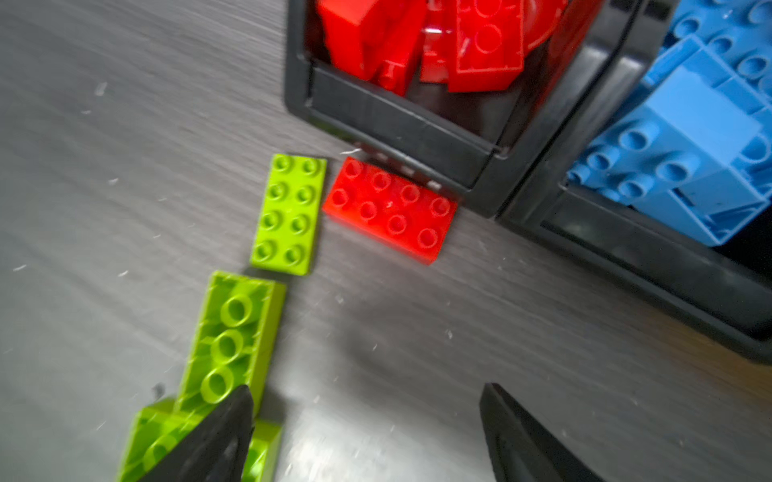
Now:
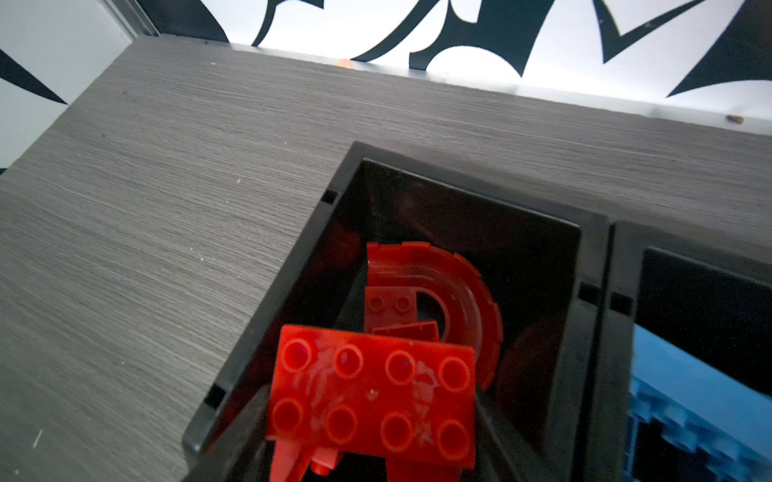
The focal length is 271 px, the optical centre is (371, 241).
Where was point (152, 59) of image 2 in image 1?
out of view
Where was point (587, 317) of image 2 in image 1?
moved
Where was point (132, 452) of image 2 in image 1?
[198, 101]
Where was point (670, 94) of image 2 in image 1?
out of view
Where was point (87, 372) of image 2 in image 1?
[139, 41]
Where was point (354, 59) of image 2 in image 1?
out of view
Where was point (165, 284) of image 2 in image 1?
out of view
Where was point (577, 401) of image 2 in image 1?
moved
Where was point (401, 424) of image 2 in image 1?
moved
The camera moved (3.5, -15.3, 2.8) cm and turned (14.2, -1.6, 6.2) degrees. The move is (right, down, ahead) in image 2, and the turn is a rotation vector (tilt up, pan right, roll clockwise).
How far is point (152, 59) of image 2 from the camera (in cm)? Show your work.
Match in image 1: out of view, so can't triangulate
Depth ≈ 34.6 cm
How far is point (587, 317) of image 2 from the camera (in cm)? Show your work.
Match in image 1: it moved, so can't triangulate
Depth ≈ 9.6 cm
